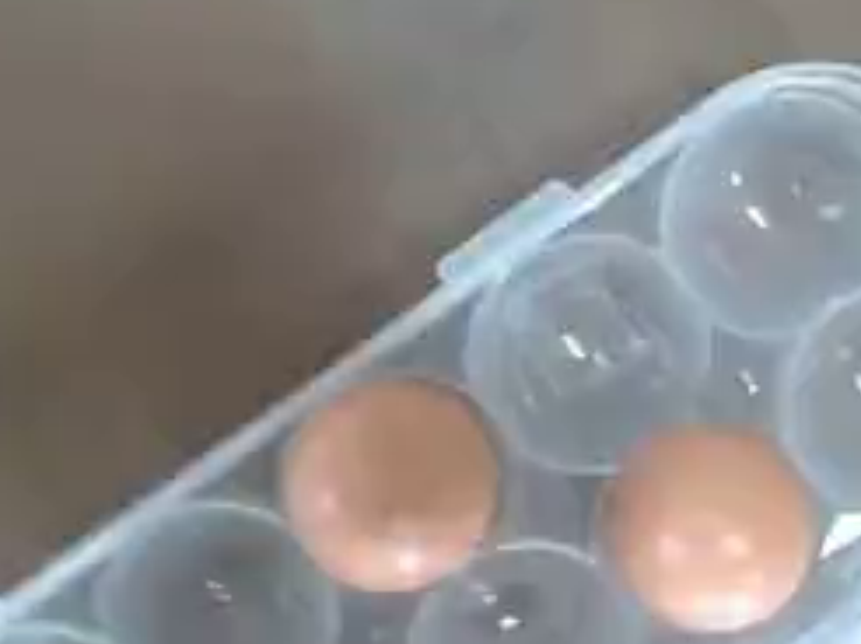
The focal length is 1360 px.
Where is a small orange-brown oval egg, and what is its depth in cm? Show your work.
Position in the image: (390, 474)
Edge pixels: (281, 484), (498, 484)
Apparent size = 498 - 281 = 217 px
Physical size ~ 4.3 cm
Distance = focal length * physical size / apparent size = 1360 * 4.3 / 217 = 26.9 cm
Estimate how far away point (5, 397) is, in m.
0.302
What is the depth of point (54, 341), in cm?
30.0
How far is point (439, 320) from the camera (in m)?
0.274
